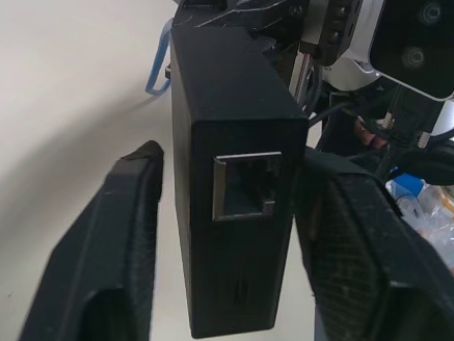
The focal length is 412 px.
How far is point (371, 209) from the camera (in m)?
0.069
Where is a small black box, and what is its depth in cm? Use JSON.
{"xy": [234, 174], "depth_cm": 8.0}
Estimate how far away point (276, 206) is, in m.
0.083
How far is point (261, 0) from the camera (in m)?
0.143
